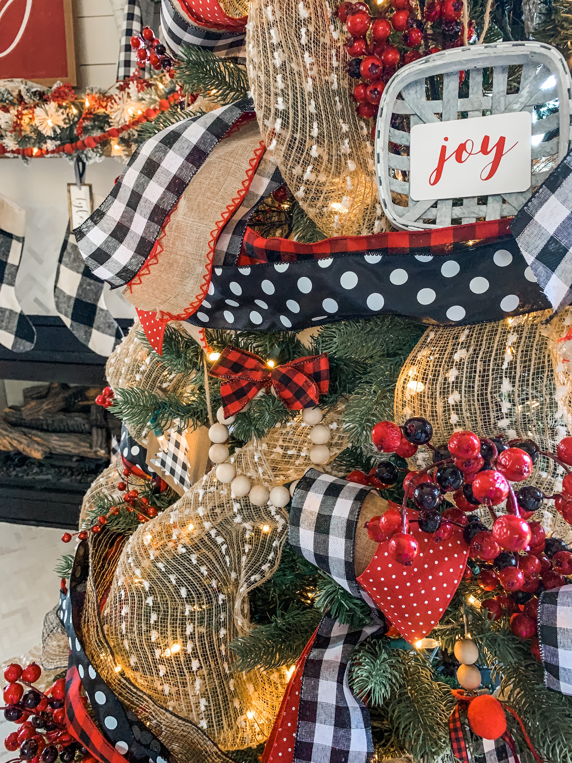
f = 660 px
Taking depth into account, the red polka dot ribbon near (416, 582) and the white card with text near (470, 157) are 372 millimetres apart.
In reality, the black and white buffalo check ribbon near (149, 195) is 57 millimetres wide.
The depth of the white card with text is 555 millimetres.
Physically, the white card with text is about 104 millimetres in length.
The span of the red plaid bow along its longest direction is 129 millimetres.
The estimated width of the black polka dot ribbon near (374, 287) is 68 millimetres.
The camera sees the red plaid bow at a depth of 720 millimetres.
